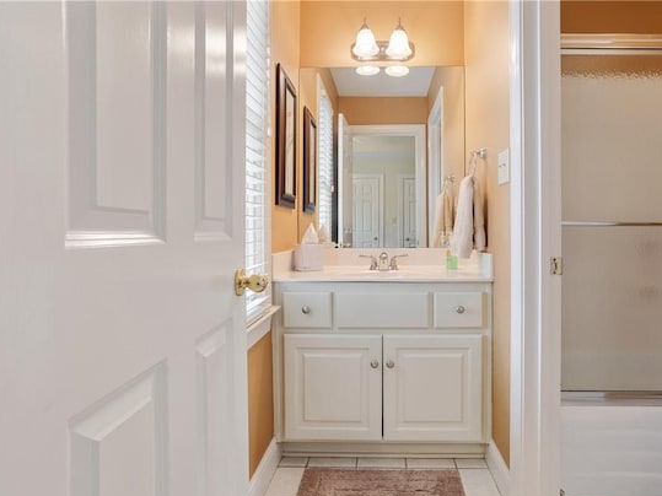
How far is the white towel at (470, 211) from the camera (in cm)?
219.3
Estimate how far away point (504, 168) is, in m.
1.842
